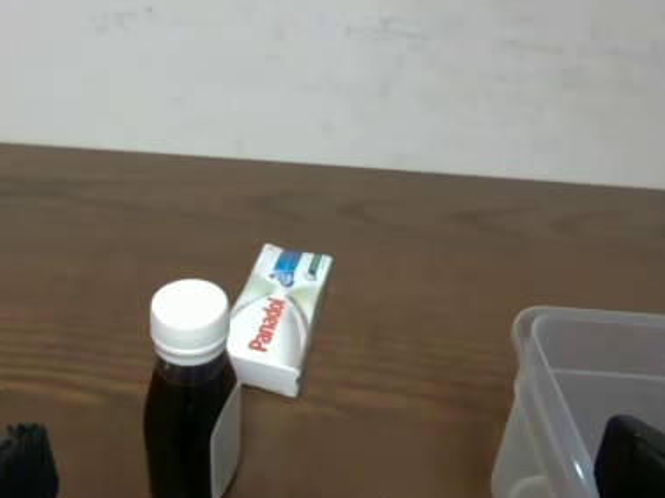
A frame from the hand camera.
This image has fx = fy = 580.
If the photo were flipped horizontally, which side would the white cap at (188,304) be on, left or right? Right.
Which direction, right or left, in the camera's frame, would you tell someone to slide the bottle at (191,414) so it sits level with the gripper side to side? Right.
